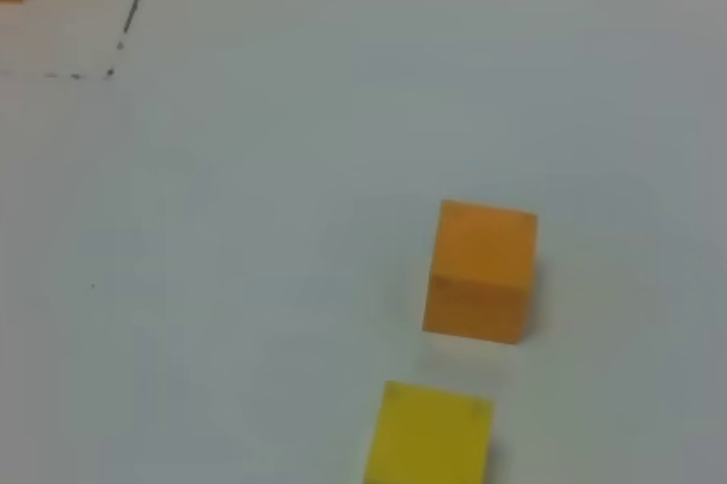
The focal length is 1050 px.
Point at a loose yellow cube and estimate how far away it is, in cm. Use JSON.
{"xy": [426, 462], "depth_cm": 36.3}
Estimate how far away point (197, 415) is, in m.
0.417
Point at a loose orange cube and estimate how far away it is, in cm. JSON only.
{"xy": [481, 269], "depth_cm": 41.6}
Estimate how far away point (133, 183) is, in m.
0.502
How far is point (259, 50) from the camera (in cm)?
56.8
